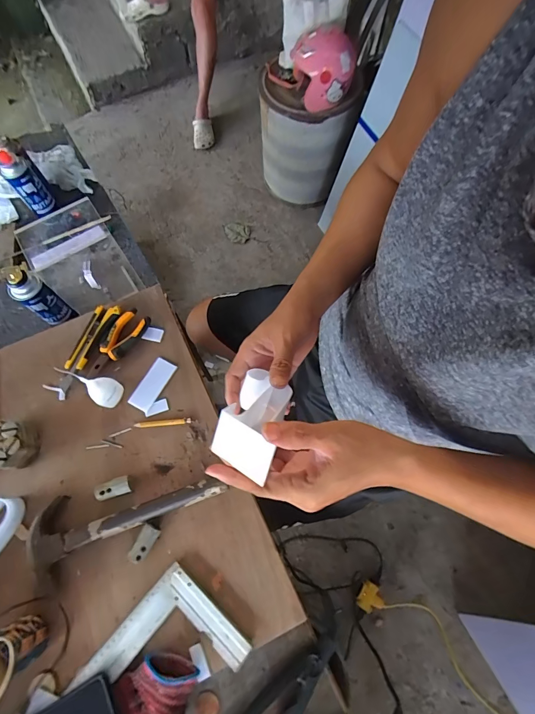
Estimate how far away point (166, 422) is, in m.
0.569
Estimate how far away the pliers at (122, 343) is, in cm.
60.8
